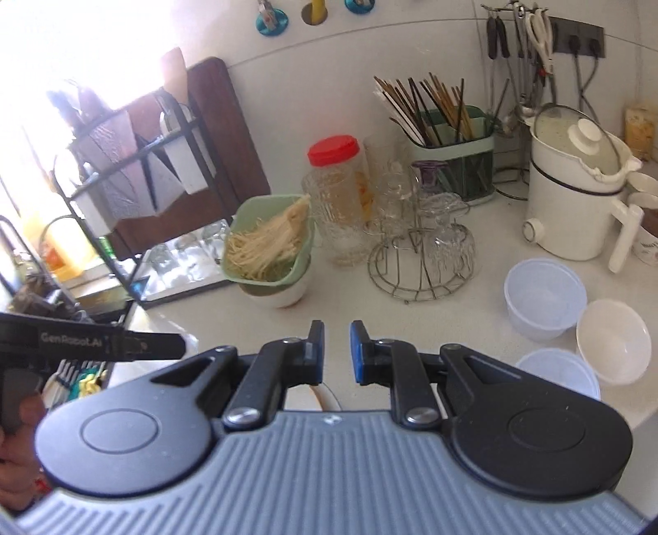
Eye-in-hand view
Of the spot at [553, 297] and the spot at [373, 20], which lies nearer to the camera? The spot at [553, 297]
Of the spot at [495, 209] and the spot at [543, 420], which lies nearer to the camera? The spot at [543, 420]
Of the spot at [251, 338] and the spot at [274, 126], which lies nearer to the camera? The spot at [251, 338]
